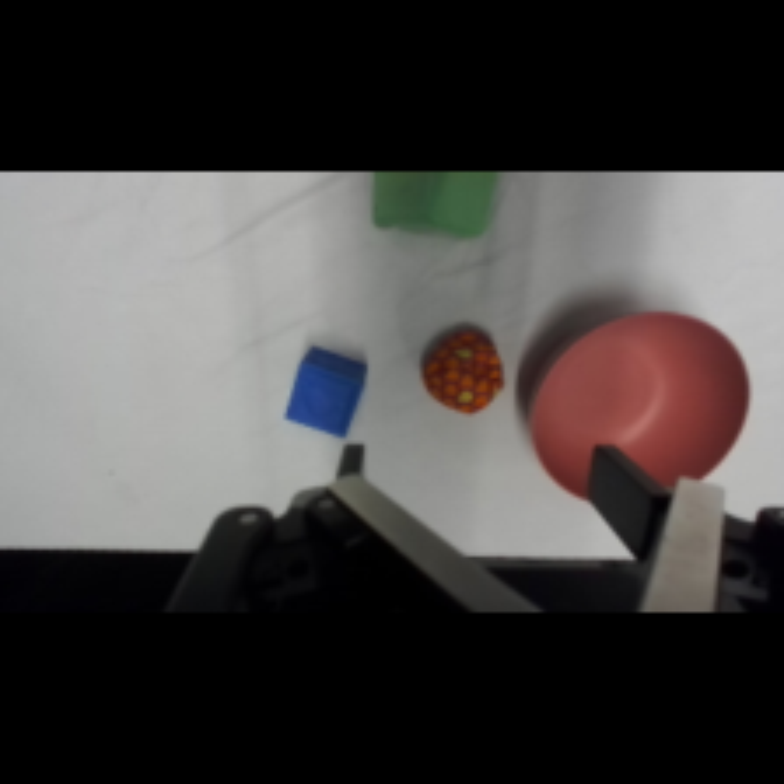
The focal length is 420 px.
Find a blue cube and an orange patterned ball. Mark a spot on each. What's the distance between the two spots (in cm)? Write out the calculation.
Blue cube: pixel (327, 390), depth ≈ 36.2 cm
Orange patterned ball: pixel (463, 372), depth ≈ 35.4 cm
Difference in the image plane ≈ 11.6 cm
Depth difference = 36.2 − 35.4 = 0.8 cm
Distance = √(difference in the image plane² + depth difference²) = √(11.6² + 0.8²) = 11.6 cm
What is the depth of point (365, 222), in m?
0.36
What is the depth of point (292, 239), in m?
0.37
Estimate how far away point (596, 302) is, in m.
0.38
